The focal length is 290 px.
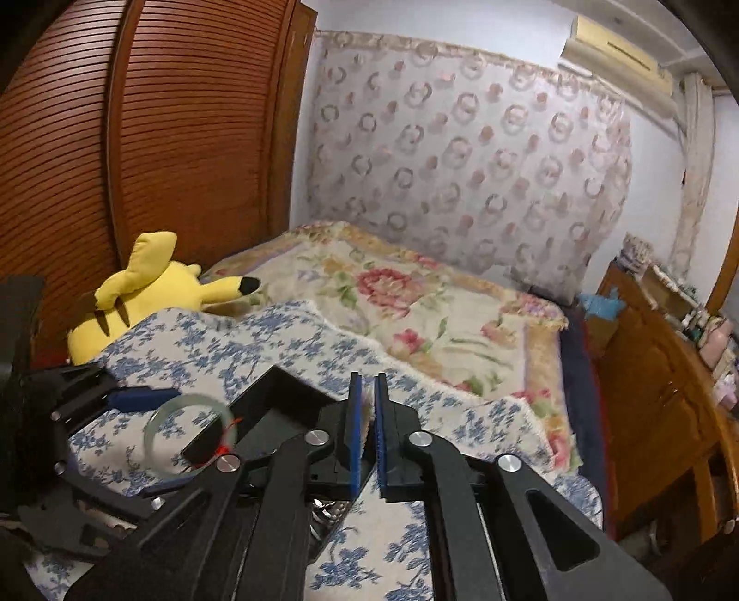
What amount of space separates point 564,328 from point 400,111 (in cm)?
164.8

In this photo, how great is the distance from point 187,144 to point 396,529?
1.07 metres

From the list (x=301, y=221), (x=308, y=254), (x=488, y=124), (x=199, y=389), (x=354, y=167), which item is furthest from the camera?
(x=301, y=221)

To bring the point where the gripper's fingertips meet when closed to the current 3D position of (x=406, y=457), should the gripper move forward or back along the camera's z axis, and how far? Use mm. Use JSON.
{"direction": "back", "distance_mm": 54}

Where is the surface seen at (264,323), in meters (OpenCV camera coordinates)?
(-0.258, 0.029, 0.681)

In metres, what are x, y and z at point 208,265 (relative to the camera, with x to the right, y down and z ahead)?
(-0.641, -0.188, 1.003)

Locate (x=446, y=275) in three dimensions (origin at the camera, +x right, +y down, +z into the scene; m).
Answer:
(0.352, -0.164, 1.233)

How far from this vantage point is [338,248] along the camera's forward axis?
1.23 metres

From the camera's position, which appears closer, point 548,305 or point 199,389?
point 199,389

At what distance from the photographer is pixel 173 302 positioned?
1.792 feet

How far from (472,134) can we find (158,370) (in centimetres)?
195.0

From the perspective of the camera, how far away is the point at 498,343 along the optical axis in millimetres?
896

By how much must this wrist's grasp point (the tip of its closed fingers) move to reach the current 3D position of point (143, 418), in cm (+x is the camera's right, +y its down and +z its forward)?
(-25.2, 8.2, 9.8)

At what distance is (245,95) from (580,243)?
207.4 cm

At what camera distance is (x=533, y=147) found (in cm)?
136.4

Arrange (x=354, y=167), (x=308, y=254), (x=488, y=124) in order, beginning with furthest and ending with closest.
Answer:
1. (x=354, y=167)
2. (x=488, y=124)
3. (x=308, y=254)

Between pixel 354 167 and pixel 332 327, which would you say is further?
pixel 354 167

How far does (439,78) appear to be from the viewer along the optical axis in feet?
4.43

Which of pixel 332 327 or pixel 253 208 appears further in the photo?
pixel 253 208

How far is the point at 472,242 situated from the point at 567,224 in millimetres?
707

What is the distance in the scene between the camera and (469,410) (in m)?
0.57

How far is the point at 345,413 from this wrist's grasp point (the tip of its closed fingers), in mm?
35

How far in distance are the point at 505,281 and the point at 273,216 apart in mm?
1604

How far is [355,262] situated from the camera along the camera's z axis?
120.3cm

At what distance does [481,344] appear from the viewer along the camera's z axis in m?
0.88

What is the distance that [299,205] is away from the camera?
2.18 metres

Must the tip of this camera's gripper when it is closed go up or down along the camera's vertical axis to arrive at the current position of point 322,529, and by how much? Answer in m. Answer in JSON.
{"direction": "down", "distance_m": 0.142}
